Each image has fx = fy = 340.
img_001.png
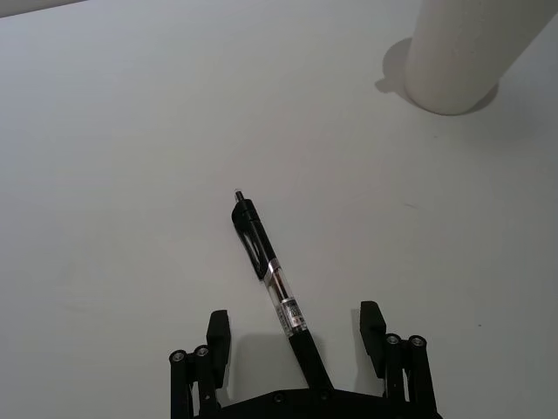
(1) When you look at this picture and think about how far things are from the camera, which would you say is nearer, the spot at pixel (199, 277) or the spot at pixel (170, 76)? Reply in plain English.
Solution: That's the spot at pixel (199, 277).
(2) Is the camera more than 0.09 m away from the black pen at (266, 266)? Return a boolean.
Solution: true
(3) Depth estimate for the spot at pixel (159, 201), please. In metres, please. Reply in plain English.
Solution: It's 0.212 m away.
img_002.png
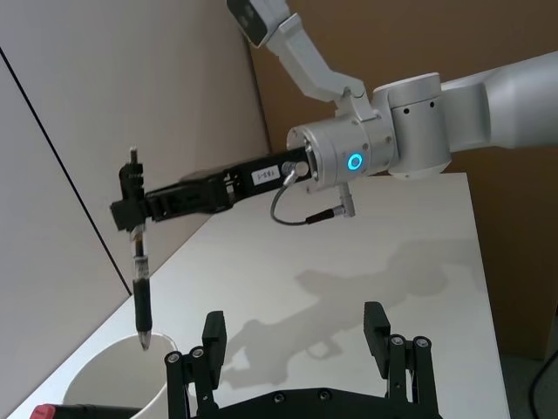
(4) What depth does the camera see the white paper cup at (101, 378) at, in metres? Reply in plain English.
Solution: 0.282 m or so.
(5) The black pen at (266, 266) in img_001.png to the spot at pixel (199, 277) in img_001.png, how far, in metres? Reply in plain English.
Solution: approx 0.038 m
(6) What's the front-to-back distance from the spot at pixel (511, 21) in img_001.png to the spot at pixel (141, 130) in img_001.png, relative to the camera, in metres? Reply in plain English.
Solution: By about 0.056 m.
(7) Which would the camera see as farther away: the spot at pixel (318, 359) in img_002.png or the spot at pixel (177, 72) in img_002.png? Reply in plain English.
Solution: The spot at pixel (177, 72) in img_002.png sits farther back.
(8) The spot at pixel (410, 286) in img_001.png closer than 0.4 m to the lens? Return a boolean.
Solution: true
